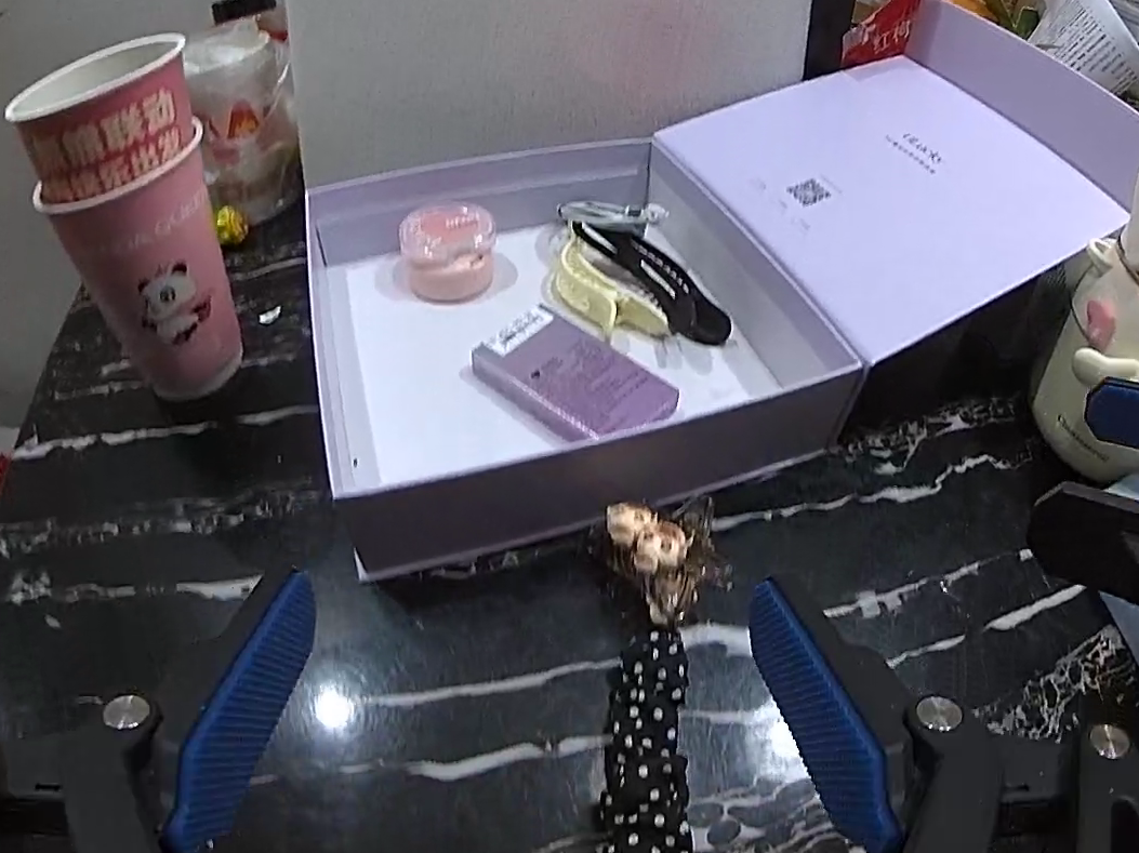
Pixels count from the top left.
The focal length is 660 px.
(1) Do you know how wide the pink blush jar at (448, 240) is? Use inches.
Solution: Roughly 2.0 in.
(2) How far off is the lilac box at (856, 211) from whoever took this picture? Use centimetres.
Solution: Roughly 30.7 cm.
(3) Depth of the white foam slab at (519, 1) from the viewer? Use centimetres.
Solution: Roughly 35.3 cm.
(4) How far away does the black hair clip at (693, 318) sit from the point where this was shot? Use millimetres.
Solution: Roughly 323 mm.
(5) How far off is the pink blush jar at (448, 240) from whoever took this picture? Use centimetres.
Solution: Roughly 35.8 cm.
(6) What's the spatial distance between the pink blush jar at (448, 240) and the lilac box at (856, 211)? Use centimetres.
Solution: Roughly 22.2 cm.
